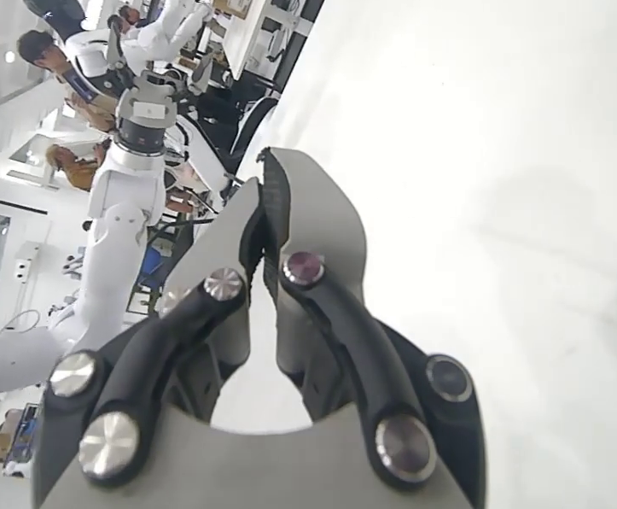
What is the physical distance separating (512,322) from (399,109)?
200mm

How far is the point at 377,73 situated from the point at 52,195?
497.3 centimetres

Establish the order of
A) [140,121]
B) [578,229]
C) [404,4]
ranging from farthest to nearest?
1. [140,121]
2. [404,4]
3. [578,229]

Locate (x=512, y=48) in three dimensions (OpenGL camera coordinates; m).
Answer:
(0.131, 0.132, -0.225)

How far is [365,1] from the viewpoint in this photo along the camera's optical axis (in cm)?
40.9

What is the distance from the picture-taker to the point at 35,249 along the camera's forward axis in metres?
4.35

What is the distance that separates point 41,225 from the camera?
429.1 cm

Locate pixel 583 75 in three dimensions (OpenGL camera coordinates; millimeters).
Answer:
(143, 94, -187)

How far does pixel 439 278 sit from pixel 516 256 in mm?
57

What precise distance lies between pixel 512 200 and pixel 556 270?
0.148 feet

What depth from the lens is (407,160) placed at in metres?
0.31

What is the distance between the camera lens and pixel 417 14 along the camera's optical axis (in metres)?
0.32

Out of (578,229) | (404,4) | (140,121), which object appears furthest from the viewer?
(140,121)

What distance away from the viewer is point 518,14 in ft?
0.73

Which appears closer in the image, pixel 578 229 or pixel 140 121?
pixel 578 229

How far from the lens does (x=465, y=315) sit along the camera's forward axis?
0.24 meters

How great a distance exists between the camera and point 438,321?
0.26m

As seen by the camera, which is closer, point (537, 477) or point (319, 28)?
point (537, 477)

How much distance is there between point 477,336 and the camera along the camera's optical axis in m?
0.23

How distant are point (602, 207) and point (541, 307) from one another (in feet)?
0.18

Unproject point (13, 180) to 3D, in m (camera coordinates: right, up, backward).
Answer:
(-3.344, 0.851, -4.066)

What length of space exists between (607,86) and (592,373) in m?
0.13

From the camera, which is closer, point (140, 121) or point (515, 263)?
point (515, 263)
